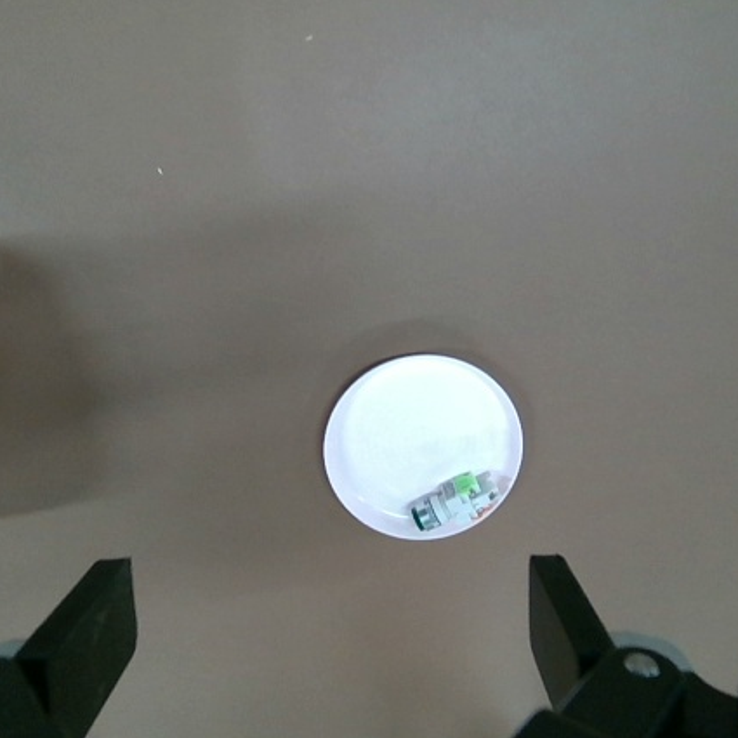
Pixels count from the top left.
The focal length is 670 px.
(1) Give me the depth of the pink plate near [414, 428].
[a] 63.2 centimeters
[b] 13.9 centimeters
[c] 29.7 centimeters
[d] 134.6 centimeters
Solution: [a] 63.2 centimeters
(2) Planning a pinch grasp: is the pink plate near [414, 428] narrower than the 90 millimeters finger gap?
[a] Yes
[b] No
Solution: [b] No
